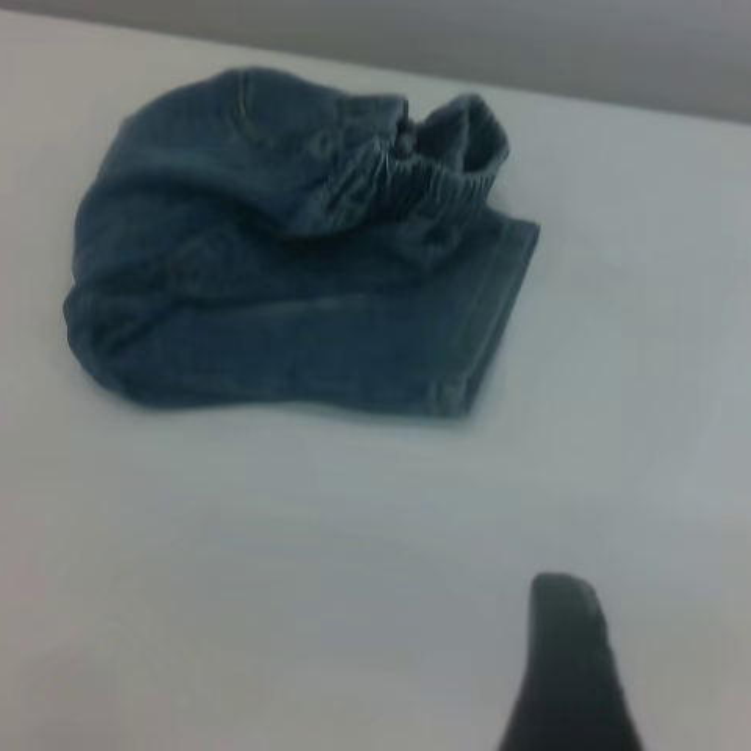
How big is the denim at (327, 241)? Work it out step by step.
Real size ≈ 29.0 cm
Edge pixels: (75, 233), (533, 248)
Size in the image = √((533 - 75)² + (248 - 233)²) = 458 px
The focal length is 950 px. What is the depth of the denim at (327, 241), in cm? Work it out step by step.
Distance = focal length · real size / size in the image = 950 · 29.0 / 458 = 60.2 cm
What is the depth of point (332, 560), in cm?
48.4
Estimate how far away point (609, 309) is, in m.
0.607
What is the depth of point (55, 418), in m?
0.538
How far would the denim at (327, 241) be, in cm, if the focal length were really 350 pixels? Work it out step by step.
Distance = focal length · real size / size in the image = 350 · 29.0 / 458 = 22.2 cm
